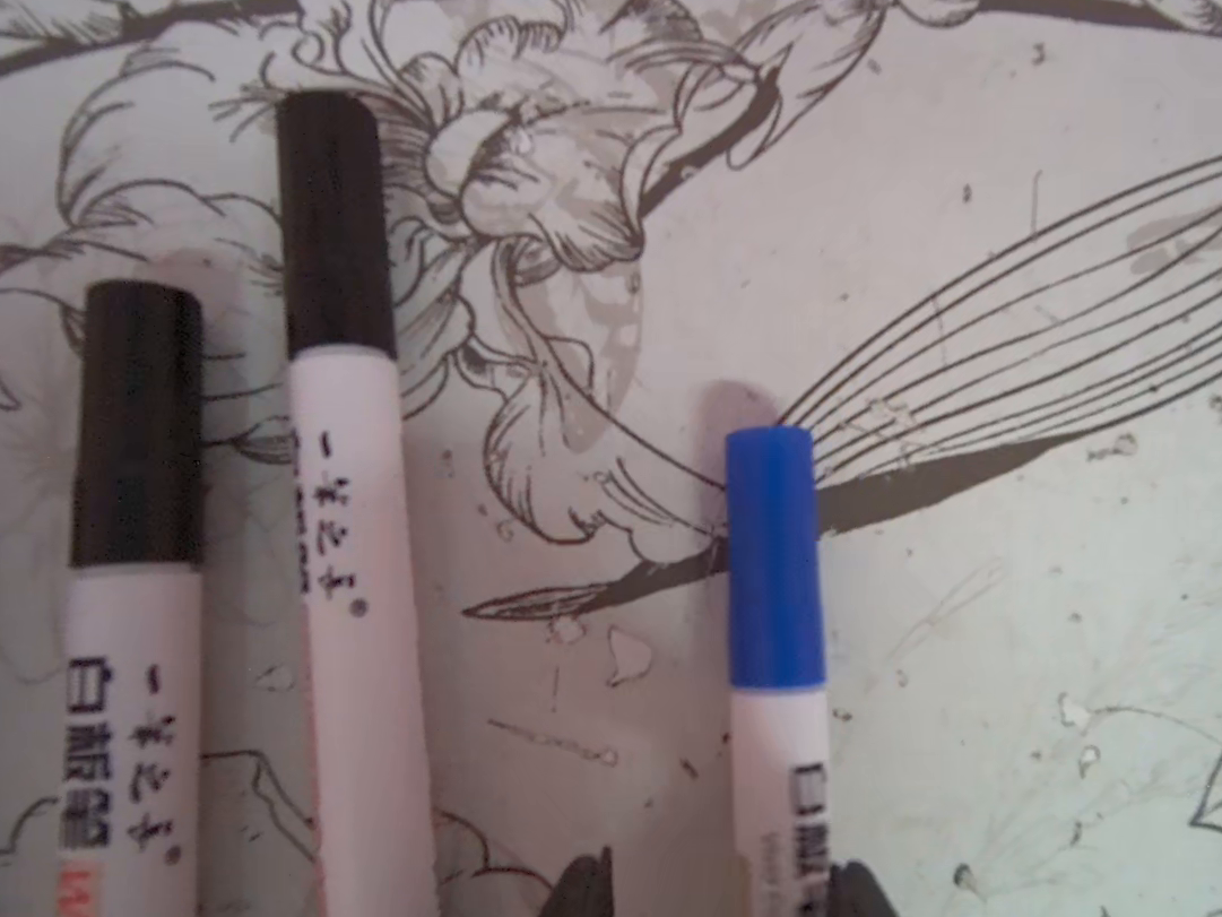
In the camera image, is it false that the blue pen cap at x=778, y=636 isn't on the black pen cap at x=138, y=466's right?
yes
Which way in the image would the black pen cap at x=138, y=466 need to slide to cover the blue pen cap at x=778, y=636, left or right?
right
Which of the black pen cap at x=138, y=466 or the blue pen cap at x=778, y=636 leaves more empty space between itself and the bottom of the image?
the black pen cap
